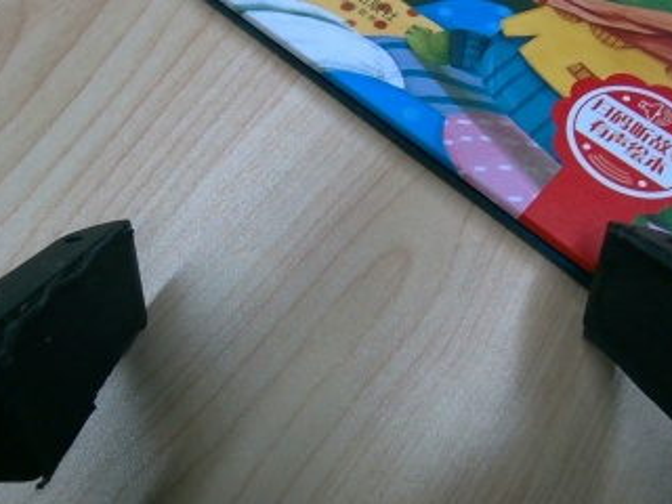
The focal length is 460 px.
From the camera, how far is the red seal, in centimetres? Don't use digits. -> eleven centimetres
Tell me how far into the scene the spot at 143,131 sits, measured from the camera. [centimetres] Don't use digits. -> eleven centimetres
